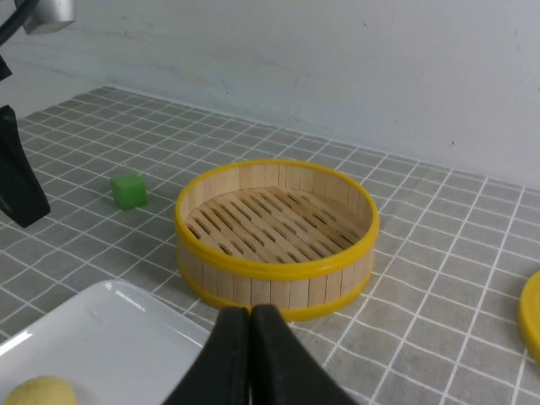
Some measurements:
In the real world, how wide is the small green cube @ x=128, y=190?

~4.7 cm

